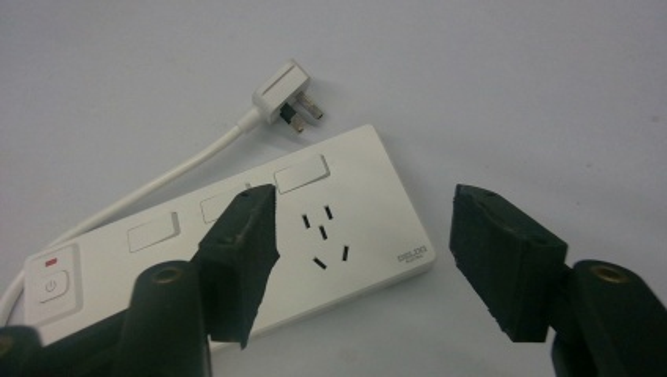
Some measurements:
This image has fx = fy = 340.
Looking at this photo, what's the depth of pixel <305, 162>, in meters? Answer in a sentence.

Its depth is about 0.188m.

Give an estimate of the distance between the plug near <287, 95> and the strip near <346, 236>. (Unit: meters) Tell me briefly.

Estimated: 0.089m.

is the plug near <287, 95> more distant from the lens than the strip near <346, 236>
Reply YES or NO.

YES.

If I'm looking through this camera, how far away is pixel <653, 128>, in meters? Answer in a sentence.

Pixel <653, 128> sits about 0.196m away.

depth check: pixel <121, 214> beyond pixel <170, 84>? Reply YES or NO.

NO.

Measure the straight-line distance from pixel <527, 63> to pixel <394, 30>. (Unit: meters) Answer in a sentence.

My estimate is 0.092m.

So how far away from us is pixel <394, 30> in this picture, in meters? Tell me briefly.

About 0.243m from the camera.

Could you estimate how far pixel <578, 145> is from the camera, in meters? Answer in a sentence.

It's about 0.198m away.

